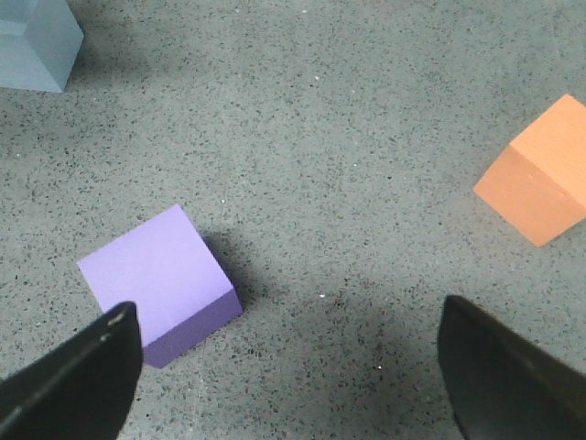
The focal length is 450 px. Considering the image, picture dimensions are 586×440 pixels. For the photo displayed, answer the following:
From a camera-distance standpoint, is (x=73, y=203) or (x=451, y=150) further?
(x=451, y=150)

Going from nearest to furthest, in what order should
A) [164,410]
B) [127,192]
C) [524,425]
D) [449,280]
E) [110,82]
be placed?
1. [524,425]
2. [164,410]
3. [449,280]
4. [127,192]
5. [110,82]

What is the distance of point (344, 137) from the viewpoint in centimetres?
34.5

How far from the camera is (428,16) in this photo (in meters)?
0.40

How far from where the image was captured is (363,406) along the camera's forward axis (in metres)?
0.27

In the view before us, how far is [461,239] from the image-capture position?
312 millimetres

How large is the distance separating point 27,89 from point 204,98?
13.8cm

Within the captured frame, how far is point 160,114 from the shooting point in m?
0.35

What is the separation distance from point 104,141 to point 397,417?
0.901 feet

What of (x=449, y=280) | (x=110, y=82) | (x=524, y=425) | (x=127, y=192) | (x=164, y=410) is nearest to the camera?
(x=524, y=425)

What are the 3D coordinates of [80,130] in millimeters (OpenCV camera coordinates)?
(-158, -59, 342)

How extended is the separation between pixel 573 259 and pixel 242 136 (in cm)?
24.8

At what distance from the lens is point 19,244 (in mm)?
304

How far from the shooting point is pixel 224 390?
270mm

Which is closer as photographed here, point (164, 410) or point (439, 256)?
point (164, 410)

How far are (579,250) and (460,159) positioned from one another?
10.0 cm

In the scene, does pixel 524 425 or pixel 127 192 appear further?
pixel 127 192

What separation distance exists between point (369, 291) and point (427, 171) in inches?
4.02

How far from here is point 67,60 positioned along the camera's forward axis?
0.36 metres

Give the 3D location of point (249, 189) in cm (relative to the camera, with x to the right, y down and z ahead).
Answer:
(-2.9, -1.4, 32.5)

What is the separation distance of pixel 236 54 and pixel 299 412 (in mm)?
275

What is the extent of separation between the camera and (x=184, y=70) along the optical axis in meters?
0.37

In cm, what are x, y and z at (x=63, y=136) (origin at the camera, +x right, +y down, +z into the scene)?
(-16.9, -5.5, 34.0)
